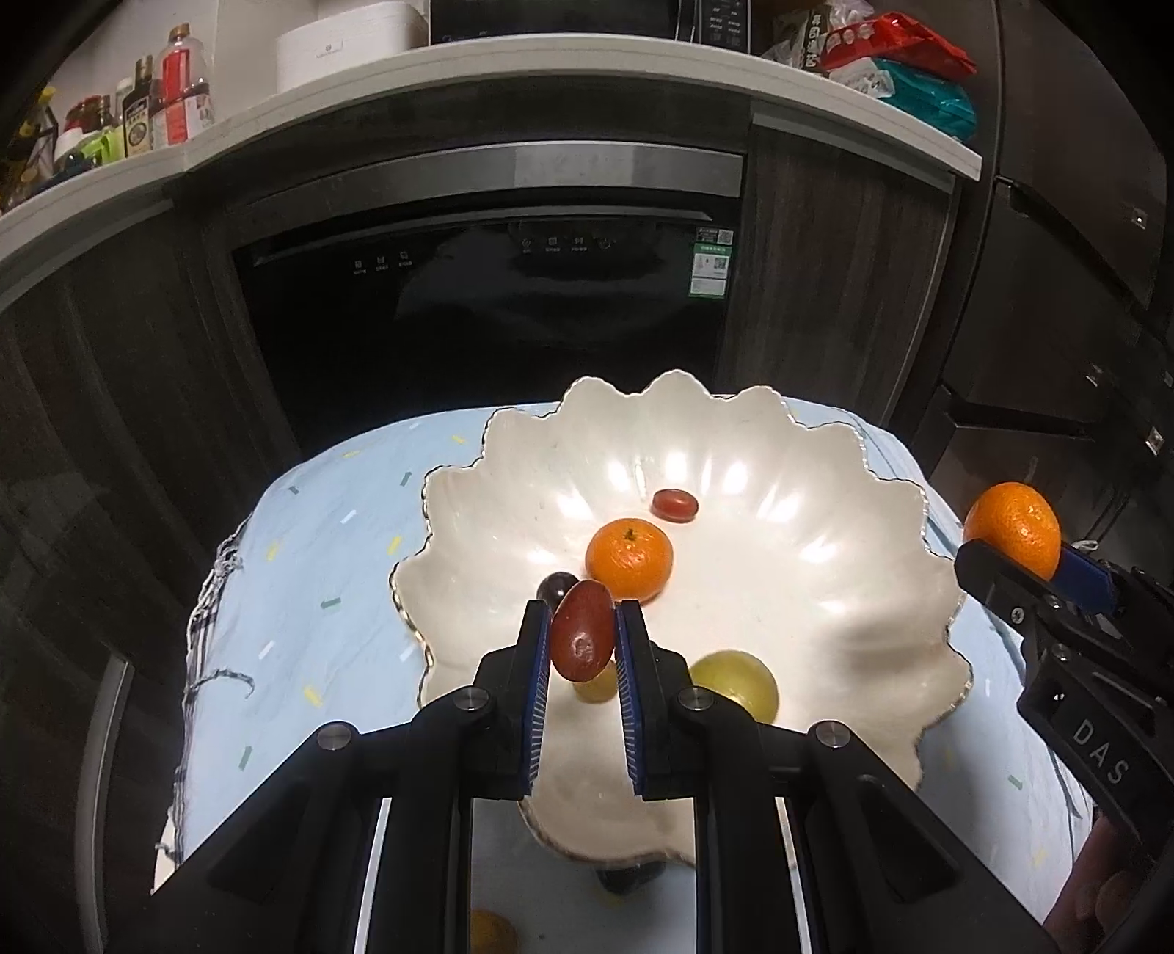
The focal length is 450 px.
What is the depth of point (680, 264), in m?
0.436
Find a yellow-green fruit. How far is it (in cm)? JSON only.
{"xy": [736, 685], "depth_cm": 16.0}
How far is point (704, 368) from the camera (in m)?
0.536
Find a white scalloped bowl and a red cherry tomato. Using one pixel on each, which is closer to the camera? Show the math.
White scalloped bowl: at (843, 587), depth ≈ 23.3 cm
Red cherry tomato: at (676, 505), depth ≈ 27.3 cm
Compare the depths: 23.3 < 27.3
Closer: white scalloped bowl
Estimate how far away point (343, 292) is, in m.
0.421
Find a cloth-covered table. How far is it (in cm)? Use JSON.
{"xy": [308, 587], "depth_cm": 24.3}
